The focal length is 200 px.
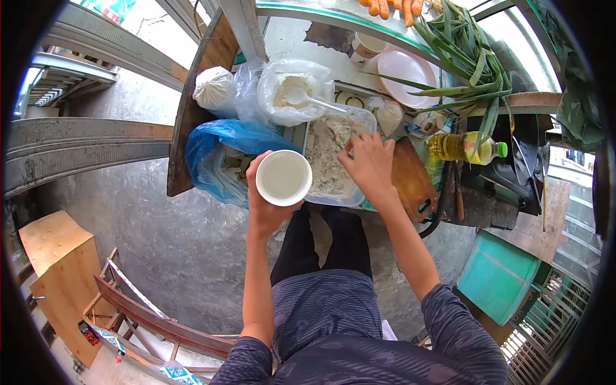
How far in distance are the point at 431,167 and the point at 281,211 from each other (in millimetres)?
473

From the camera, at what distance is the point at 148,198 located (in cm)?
120.4

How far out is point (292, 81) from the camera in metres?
0.33

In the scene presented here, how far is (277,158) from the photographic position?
295 millimetres

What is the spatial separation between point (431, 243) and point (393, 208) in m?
1.83

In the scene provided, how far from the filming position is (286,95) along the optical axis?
0.35 metres

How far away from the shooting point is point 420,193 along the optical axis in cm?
49.7

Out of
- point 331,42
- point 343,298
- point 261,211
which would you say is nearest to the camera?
point 261,211

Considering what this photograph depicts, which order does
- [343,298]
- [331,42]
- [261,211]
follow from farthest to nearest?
[343,298] > [331,42] > [261,211]

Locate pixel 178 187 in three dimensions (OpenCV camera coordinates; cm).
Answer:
(-22.6, -0.3, 28.9)

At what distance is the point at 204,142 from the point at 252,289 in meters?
0.27

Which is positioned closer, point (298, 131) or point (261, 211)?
point (261, 211)

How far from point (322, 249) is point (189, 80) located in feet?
4.42

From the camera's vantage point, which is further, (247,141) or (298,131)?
(298,131)

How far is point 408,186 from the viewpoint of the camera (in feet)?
1.59

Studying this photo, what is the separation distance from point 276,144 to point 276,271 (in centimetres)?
41.8

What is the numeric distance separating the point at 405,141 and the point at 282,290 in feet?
1.68

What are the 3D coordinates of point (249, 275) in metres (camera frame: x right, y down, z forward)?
(-0.104, 0.151, 0.313)

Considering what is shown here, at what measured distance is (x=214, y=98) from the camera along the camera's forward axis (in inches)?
10.12

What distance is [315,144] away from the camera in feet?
1.45

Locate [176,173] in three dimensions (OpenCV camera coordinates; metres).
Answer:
(-0.219, -0.027, 0.275)

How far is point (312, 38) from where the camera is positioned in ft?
1.18

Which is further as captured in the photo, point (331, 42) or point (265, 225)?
point (331, 42)
